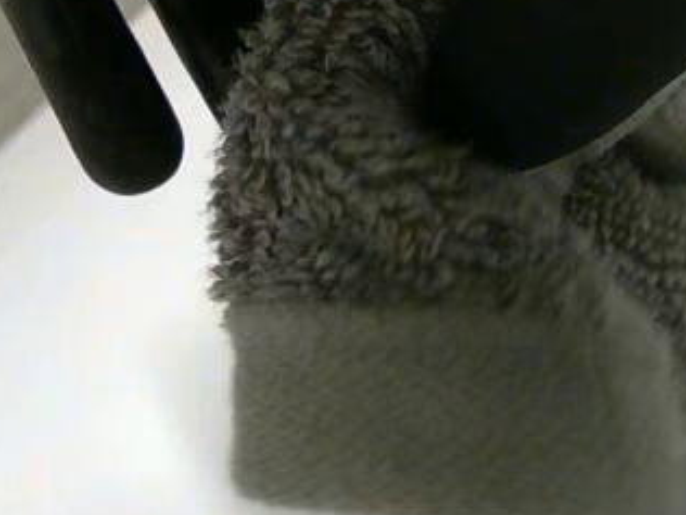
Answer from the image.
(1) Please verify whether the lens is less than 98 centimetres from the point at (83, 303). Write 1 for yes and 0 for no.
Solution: 1
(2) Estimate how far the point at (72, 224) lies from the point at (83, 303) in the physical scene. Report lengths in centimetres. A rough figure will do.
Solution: 8 centimetres.
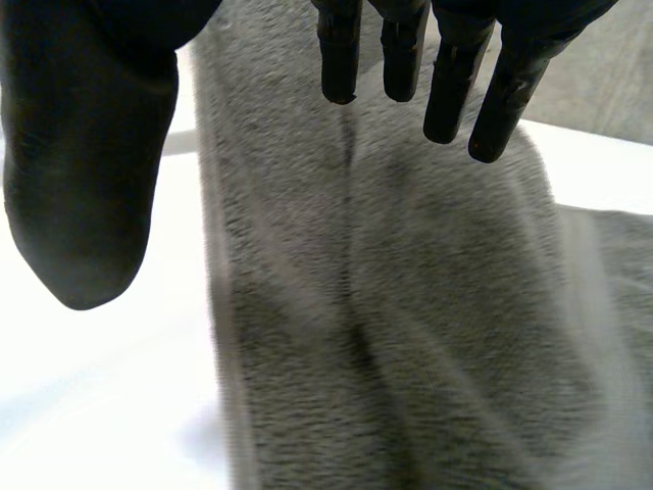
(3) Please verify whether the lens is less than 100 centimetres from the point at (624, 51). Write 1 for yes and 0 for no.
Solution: 1
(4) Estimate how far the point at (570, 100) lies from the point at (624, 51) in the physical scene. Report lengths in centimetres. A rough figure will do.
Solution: 9 centimetres.
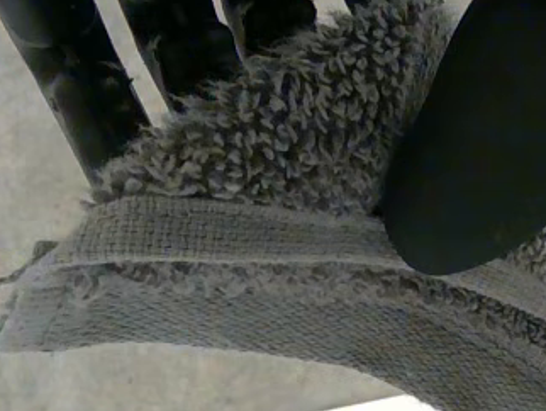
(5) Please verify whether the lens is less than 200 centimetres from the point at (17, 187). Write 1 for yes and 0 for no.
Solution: 1
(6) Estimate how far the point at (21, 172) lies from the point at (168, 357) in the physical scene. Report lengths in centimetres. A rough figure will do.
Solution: 22 centimetres.
